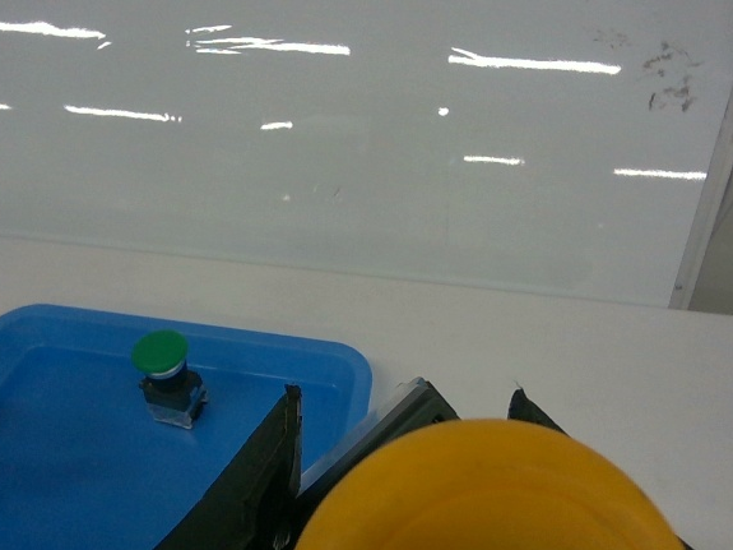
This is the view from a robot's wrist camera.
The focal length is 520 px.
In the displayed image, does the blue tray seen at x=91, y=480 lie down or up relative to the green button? down
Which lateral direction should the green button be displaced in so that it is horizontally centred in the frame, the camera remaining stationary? right
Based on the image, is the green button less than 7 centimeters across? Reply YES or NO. YES
